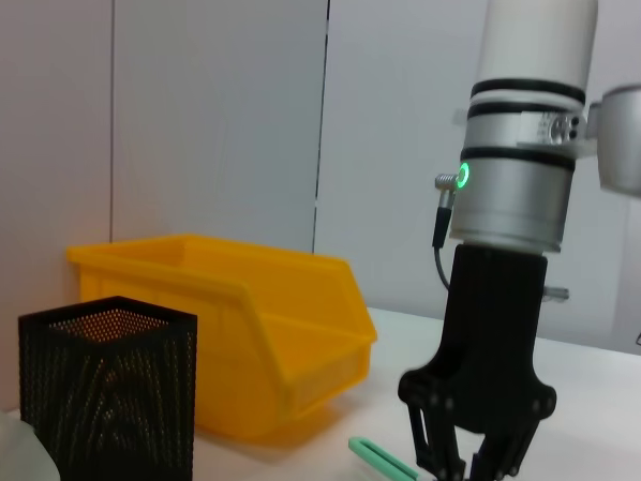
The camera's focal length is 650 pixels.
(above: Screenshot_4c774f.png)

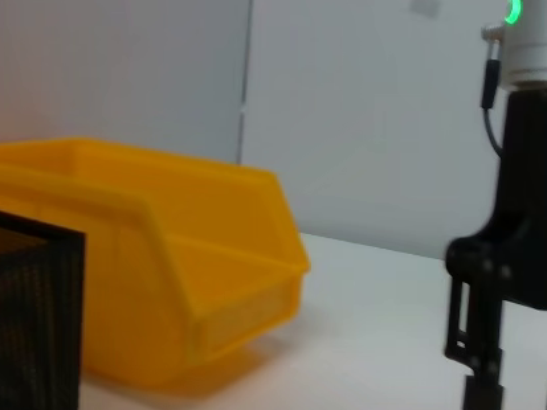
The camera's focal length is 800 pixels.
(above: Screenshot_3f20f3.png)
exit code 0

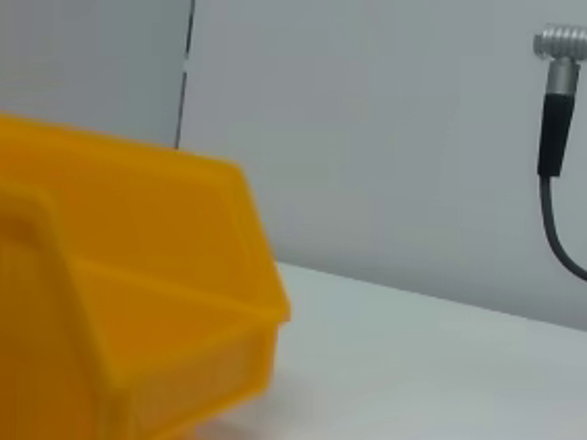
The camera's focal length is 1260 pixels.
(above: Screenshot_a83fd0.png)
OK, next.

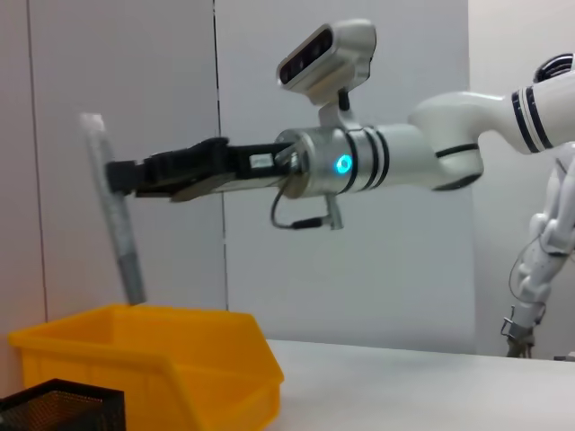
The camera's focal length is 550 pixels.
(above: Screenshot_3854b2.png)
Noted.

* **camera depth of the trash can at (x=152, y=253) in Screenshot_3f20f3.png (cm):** 44.8
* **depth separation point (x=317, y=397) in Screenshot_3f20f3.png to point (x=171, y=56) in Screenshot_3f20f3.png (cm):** 30.1
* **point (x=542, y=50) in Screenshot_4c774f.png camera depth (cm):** 31.3
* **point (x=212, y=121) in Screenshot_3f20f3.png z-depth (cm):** 90.0
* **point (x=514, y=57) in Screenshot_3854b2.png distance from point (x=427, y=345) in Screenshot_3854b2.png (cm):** 195.5
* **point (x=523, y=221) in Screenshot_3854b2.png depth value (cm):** 244.5
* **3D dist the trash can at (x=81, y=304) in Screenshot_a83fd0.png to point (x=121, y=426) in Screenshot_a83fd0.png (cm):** 4.8
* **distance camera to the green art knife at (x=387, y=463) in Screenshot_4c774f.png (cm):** 40.9
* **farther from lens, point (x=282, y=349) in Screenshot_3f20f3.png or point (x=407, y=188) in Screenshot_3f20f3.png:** point (x=407, y=188) in Screenshot_3f20f3.png
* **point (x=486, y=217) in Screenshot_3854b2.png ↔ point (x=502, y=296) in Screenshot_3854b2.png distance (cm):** 36.4
